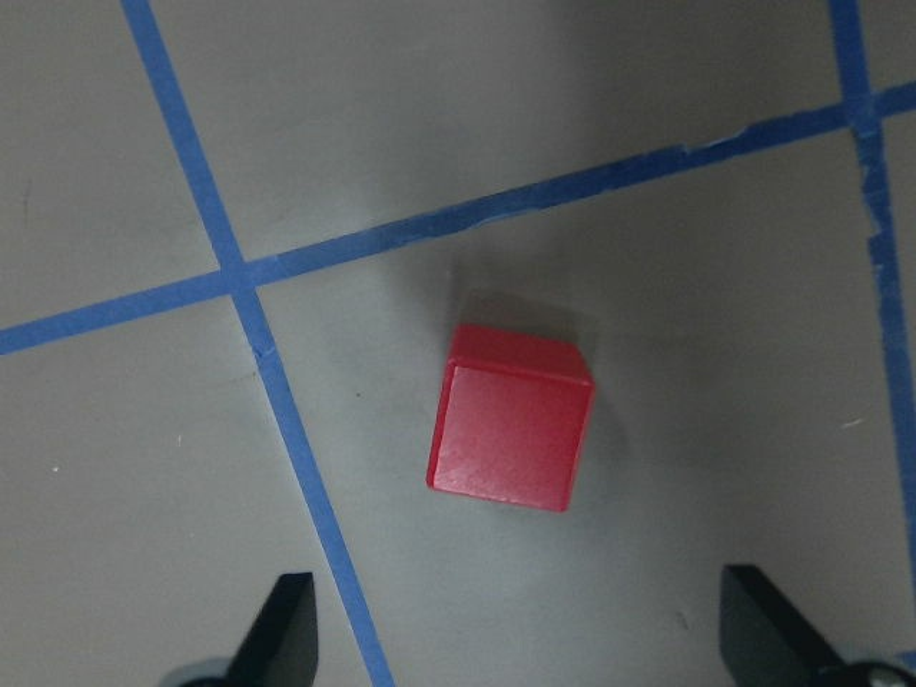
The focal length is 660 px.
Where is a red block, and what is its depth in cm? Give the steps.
Location: (517, 390)
Opposite edges: (439, 404), (584, 431)
Size in the image = sqrt((584 - 439)^2 + (431 - 404)^2) = 147 px
Physical size: about 4.8 cm
Depth = focal length * physical size / size in the image = 660 * 4.8 / 147 = 21.6 cm
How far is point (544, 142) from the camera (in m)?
0.239
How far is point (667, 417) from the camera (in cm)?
26.3
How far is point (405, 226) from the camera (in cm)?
24.9
